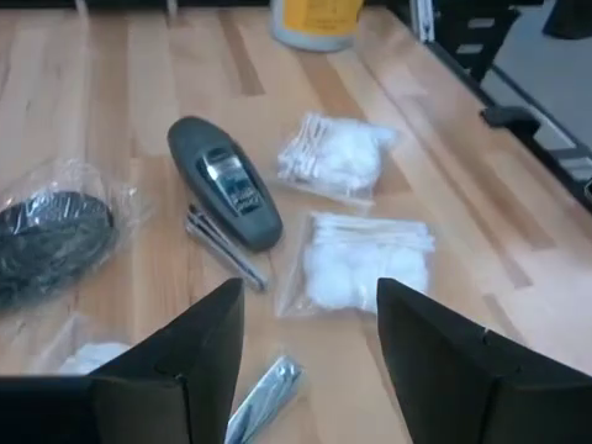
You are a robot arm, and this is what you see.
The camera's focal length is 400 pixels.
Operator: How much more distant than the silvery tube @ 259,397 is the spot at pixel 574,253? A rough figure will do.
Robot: Around 4 in.
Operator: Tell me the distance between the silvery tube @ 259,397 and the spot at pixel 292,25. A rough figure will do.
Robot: Around 16 in.
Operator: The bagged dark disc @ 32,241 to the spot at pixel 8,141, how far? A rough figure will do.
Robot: Around 5 in.
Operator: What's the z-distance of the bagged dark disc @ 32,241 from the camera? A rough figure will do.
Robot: Around 10 in.
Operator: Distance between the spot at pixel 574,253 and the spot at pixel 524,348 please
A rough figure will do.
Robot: Around 12 in.
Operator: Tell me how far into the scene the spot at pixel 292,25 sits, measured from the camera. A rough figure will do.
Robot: Around 18 in.
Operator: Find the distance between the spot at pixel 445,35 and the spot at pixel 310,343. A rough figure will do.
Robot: Around 24 in.
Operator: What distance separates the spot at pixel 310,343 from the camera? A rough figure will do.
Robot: Around 9 in.
